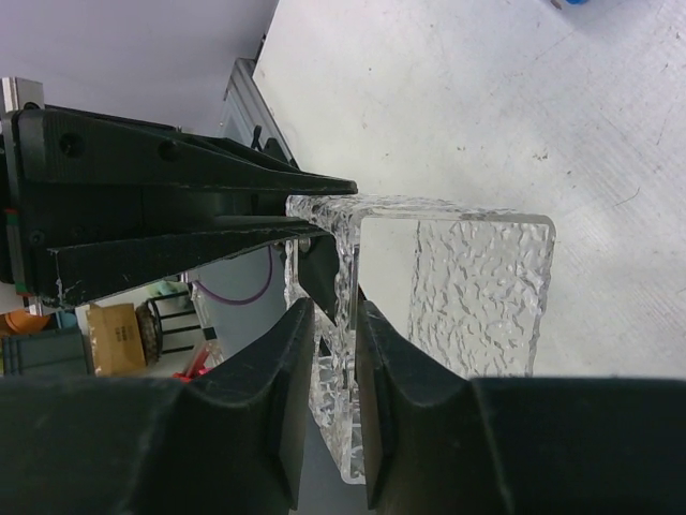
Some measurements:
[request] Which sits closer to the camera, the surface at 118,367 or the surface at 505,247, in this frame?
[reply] That's the surface at 505,247.
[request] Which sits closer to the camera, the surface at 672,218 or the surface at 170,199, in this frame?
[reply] That's the surface at 170,199.
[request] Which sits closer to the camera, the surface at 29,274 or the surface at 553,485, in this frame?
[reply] That's the surface at 553,485.
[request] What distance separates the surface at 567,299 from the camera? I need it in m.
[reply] It's roughly 0.330 m from the lens.
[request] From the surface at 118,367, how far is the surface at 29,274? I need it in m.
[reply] Roughly 2.040 m in a straight line.
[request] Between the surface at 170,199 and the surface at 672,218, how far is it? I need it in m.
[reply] The distance is about 0.303 m.
